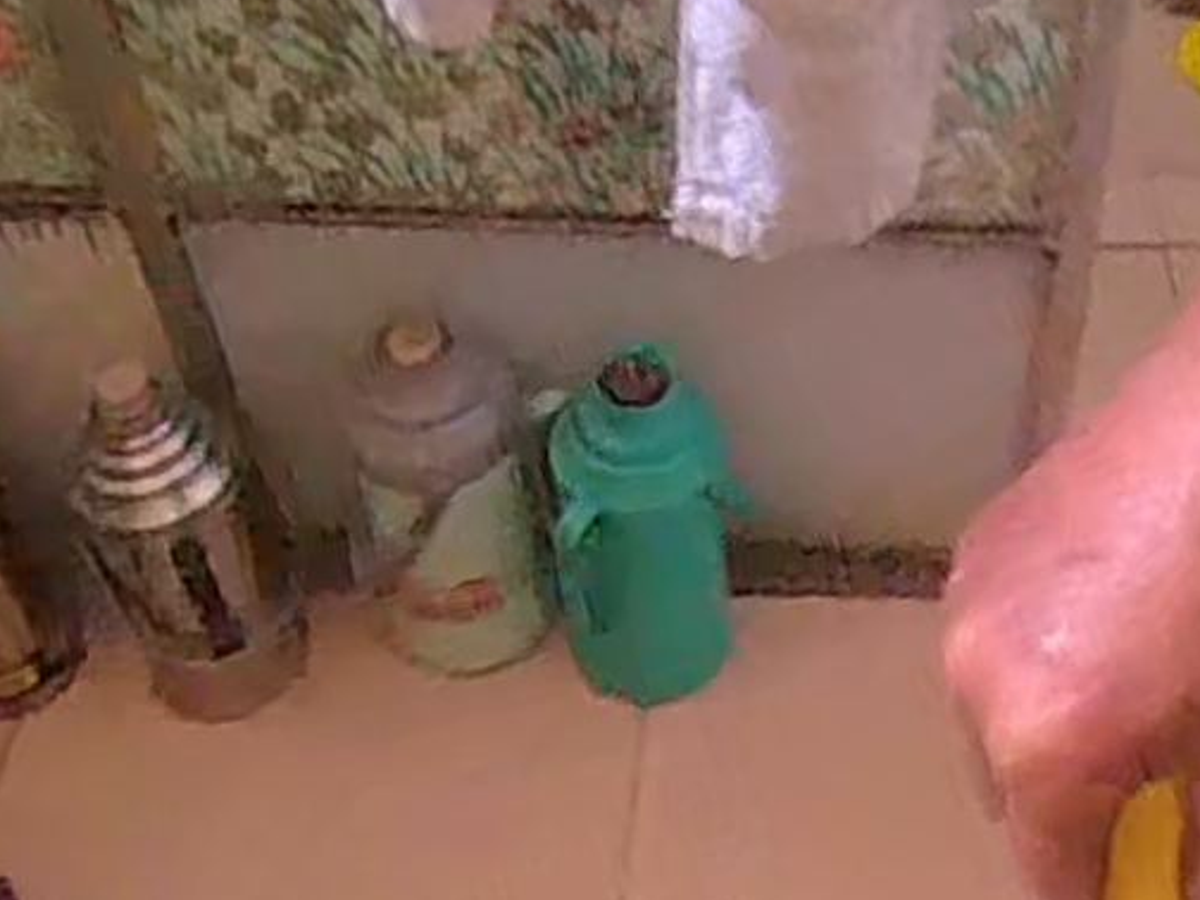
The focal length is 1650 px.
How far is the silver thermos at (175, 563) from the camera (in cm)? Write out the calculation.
Edge pixels: (98, 375), (261, 708)
True size across the line of sight: about 32.7 cm
Size in pixels = sqrt((261 - 98)^2 + (708 - 375)^2) = 371 px
Depth = focal length * true size / size in pixels = 1650 * 32.7 / 371 = 145.4 cm
